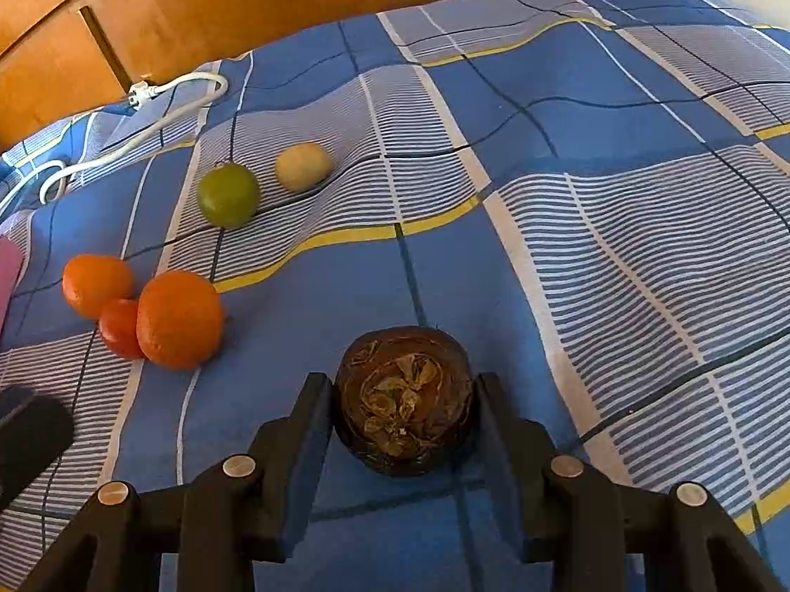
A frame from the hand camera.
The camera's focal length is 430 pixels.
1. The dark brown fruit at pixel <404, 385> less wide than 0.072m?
yes
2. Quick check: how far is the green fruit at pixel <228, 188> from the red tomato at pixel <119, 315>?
~0.081m
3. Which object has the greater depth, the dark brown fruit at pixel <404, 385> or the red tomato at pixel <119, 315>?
That would be the red tomato.
